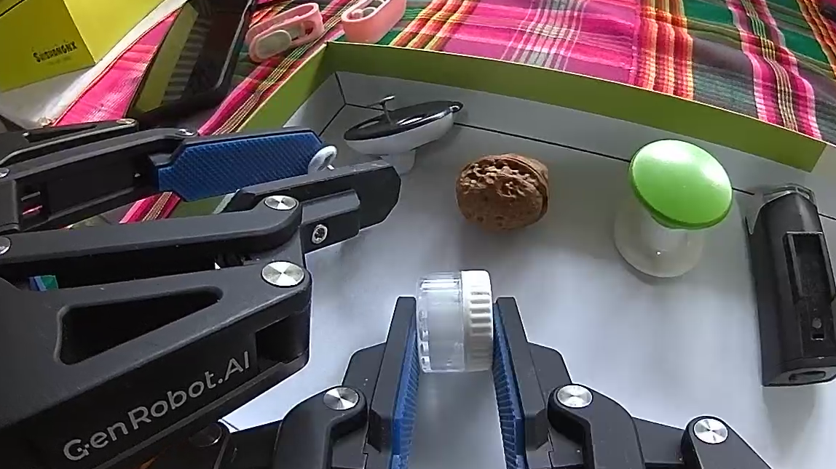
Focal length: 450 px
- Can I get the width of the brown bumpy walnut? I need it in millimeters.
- 28 mm
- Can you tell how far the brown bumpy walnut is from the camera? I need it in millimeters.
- 133 mm
